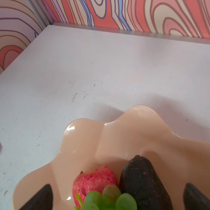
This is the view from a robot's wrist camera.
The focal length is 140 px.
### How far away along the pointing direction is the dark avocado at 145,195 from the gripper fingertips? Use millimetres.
34 millimetres

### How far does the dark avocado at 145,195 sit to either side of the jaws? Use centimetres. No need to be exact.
right 3 centimetres

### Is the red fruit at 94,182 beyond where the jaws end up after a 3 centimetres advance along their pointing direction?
yes

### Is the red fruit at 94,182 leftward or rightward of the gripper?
left

